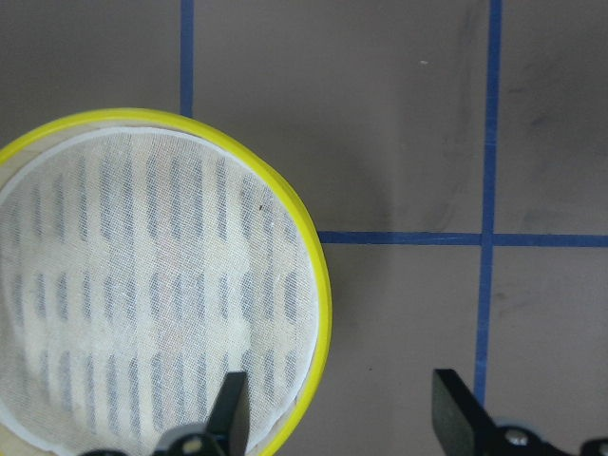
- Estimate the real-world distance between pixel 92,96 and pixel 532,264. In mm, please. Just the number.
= 375
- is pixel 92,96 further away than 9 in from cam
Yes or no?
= yes
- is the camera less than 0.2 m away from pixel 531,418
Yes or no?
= no
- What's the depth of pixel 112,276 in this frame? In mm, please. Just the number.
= 270
